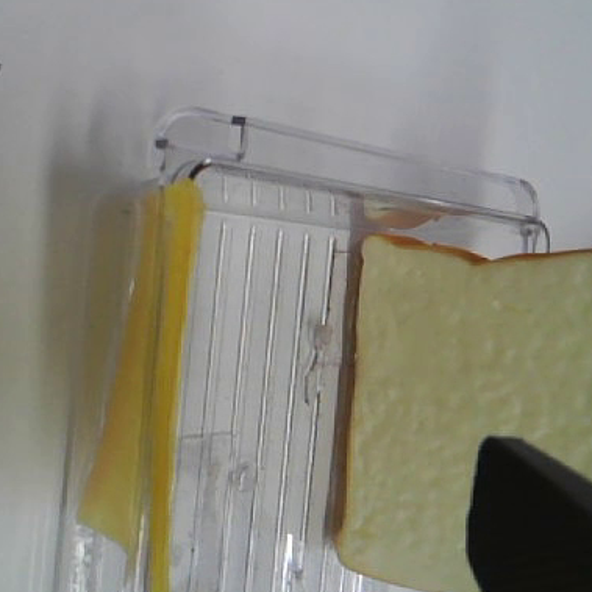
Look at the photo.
For the next grasp on the slice at (559,352), shift left or shift right? right
I'd like the distance from the camera to the slice at (559,352). Use cm. roughly 20.5 cm
